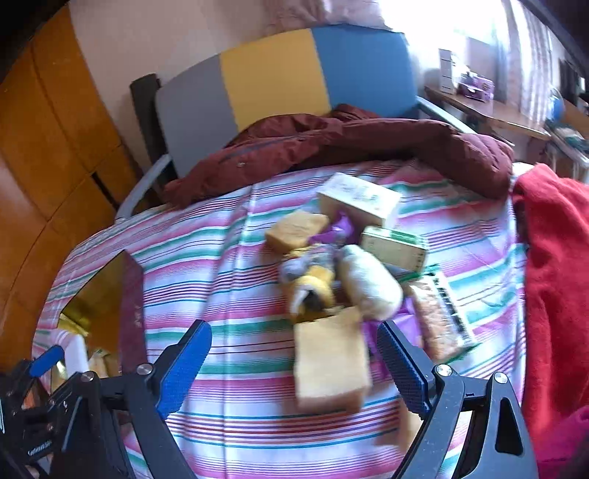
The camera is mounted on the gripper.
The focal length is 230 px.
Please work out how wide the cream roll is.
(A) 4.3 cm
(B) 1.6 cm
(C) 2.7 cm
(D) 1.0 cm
A
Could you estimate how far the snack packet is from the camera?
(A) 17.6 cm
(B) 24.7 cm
A
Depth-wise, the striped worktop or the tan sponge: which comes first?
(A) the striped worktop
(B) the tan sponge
B
